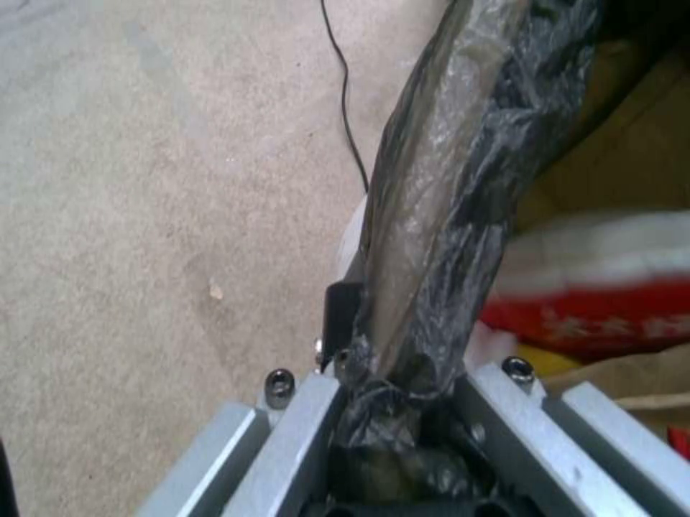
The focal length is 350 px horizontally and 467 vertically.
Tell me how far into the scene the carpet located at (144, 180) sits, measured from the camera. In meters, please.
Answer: Approximately 0.491m.
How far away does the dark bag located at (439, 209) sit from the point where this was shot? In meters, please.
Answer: Approximately 0.090m.
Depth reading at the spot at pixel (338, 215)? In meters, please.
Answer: Approximately 0.466m.
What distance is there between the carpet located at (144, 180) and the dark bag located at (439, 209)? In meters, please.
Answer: Approximately 0.509m.
